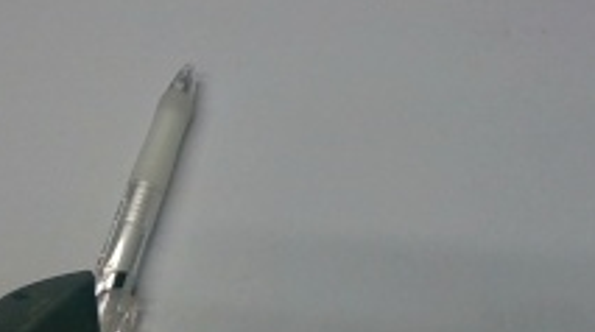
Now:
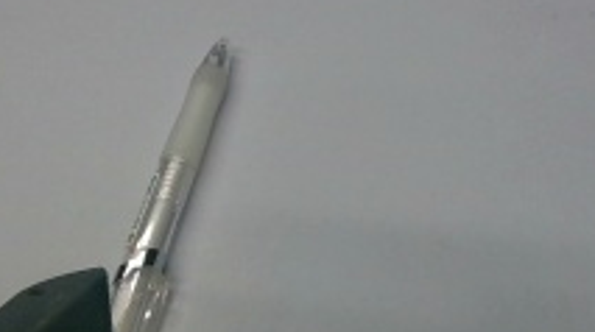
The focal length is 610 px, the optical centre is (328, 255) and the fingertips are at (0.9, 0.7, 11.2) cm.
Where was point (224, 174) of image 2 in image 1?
[192, 196]
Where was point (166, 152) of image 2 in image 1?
[133, 177]
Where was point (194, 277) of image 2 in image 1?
[163, 297]
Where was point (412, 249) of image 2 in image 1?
[384, 262]
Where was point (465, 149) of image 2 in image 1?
[434, 163]
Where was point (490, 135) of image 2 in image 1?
[458, 149]
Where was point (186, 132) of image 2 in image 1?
[153, 157]
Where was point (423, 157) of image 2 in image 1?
[392, 172]
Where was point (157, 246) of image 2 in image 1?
[126, 269]
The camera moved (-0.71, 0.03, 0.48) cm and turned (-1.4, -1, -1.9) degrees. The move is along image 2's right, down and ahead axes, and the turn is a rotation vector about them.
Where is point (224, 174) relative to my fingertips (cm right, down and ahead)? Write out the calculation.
Match in image 1: (192, 196)
Lens distortion: small
Corrected for the turn = (192, 196) rotated by (1.4, 1, 1.9) degrees = (205, 177)
Disparity in x = 205 - 224 = -19 px
Pixels from centre = 205 - 328 = -123 px
Depth = (focal length × move right - pixels from centre × move ahead) / disparity = (610 × (-0.71) - (-123) × 0.48) / (-19) = (-433.1 - (-59.04)) / (-19) = -374.06 / (-19) = 19.7 cm
Right of the camera = (x - centre x) × depth / focal length = (224 - 328) × 19.7 / 610 = -3.4 cm
Down from the camera = (y - centre y) × depth / focal length = (174 - 255) × 19.7 / 610 = -2.6 cm
From the fingertips = (right, down, depth) - fingertips = (-3.4, -2.6, 19.7) - (0.9, 0.7, 11.2) = (-4.3, -3.3, 8.5) cm
Would closing now pinch that exact spot? no
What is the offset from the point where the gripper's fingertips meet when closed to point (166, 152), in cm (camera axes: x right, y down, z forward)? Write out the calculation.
Match in image 1: (133, 177)
Lens distortion: small
Corrected for the turn = (133, 177) rotated by (1.4, 1, 1.9) degrees = (147, 156)
Disparity in x = 147 - 166 = -19 px
Pixels from centre = 147 - 328 = -181 px
Depth = (focal length × move right - pixels from centre × move ahead) / disparity = (610 × (-0.71) - (-181) × 0.48) / (-19) = (-433.1 - (-86.88)) / (-19) = -346.22 / (-19) = 18.2 cm
Right of the camera = (x - centre x) × depth / focal length = (166 - 328) × 18.2 / 610 = -4.8 cm
Down from the camera = (y - centre y) × depth / focal length = (152 - 255) × 18.2 / 610 = -3.1 cm
From the fingertips = (right, down, depth) - fingertips = (-4.8, -3.1, 18.2) - (0.9, 0.7, 11.2) = (-5.7, -3.8, 7.0) cm
Would closing now pinch that exact spot? no
